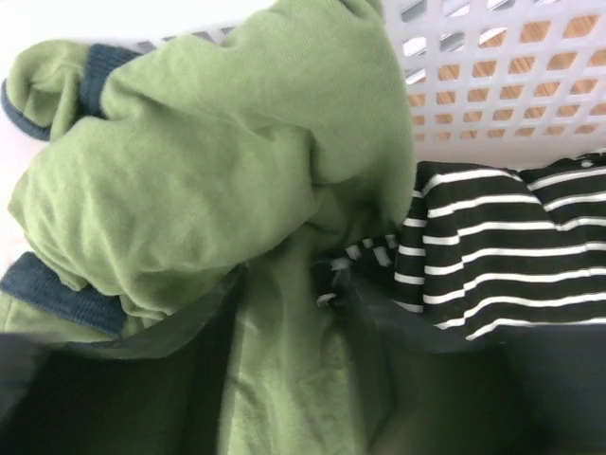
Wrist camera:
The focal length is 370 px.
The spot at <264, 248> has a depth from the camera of 125 mm.
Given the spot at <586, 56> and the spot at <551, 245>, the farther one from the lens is the spot at <551, 245>.
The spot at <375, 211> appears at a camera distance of 131 mm.
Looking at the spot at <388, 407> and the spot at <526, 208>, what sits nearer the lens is the spot at <388, 407>.
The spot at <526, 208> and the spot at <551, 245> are 16 mm apart.
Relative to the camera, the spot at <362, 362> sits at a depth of 110 mm.
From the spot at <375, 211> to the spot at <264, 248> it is 41 mm.
